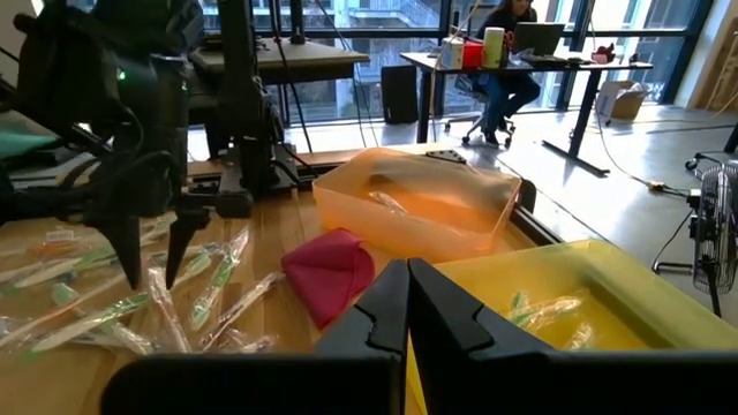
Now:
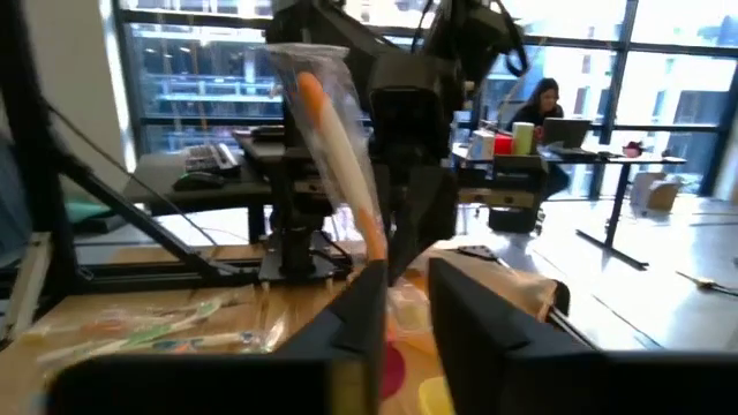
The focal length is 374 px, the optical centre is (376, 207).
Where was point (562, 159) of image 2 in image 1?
[532, 67]
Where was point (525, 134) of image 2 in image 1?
[495, 40]
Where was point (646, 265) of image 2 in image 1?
[607, 172]
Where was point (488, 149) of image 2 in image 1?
[457, 57]
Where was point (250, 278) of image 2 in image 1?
[210, 192]
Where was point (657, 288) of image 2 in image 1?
[613, 193]
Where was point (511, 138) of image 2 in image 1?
[481, 46]
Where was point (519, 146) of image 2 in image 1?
[489, 54]
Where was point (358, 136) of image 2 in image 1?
moved
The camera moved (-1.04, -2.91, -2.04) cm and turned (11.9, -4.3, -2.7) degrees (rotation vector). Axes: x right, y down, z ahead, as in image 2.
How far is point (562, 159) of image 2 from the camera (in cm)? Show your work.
Match in image 1: (532, 67)
Lens distortion: small
Corrected for the turn = (532, 67) rotated by (-11.9, 4.3, 2.7) degrees = (561, 155)
Parallax in y = 155 − 159 = -4 px, too small to triangulate
Depth by eye ≈ 246.4 cm
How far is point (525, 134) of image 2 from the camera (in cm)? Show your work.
Match in image 1: (495, 40)
Lens distortion: small
Corrected for the turn = (495, 40) rotated by (-11.9, 4.3, 2.7) degrees = (523, 129)
Parallax in y = 129 − 134 = -5 px, too small to triangulate
Depth by eye ≈ 245.4 cm
